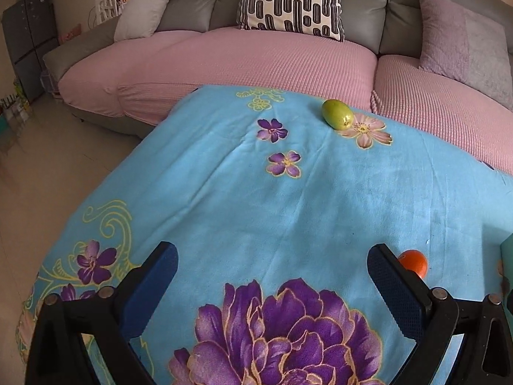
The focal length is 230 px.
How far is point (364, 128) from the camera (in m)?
0.318
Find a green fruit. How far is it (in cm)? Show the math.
Location: (336, 114)
Edge pixels: (325, 100), (349, 128)
Size in pixels = √((349 - 325)² + (128 - 100)²) = 37 px
Real size ≈ 5.1 cm
Depth = focal length · real size / size in pixels = 230 · 5.1 / 37 = 31.7 cm
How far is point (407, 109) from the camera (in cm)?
38.5
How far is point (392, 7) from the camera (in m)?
0.625
